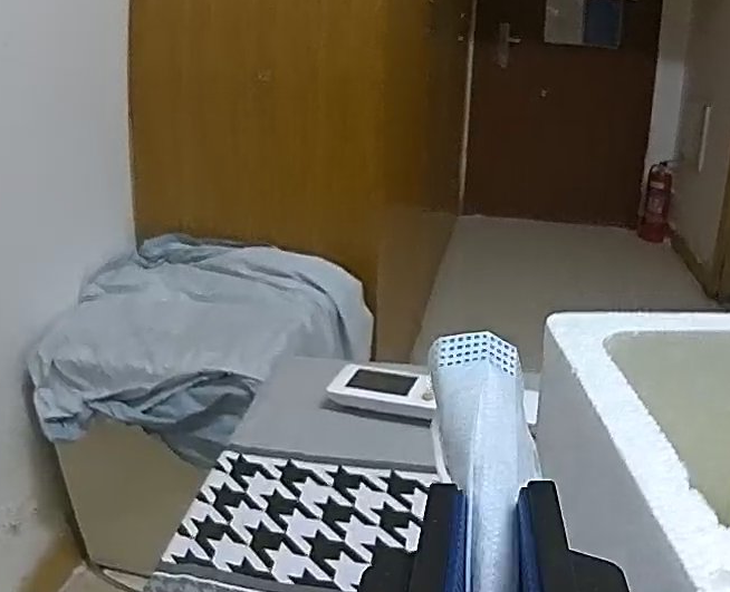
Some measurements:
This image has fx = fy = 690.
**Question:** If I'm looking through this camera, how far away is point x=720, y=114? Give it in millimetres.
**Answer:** Point x=720, y=114 sits about 2776 millimetres away.

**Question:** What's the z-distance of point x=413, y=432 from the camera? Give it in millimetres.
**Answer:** 498 millimetres, roughly.

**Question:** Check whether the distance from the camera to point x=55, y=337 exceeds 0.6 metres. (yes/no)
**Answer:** Yes

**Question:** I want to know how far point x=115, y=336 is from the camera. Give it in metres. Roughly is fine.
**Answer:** The depth is 1.22 metres.

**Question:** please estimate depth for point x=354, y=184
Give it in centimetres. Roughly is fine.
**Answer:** The depth is 145 centimetres.

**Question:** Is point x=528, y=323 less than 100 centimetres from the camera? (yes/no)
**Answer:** No

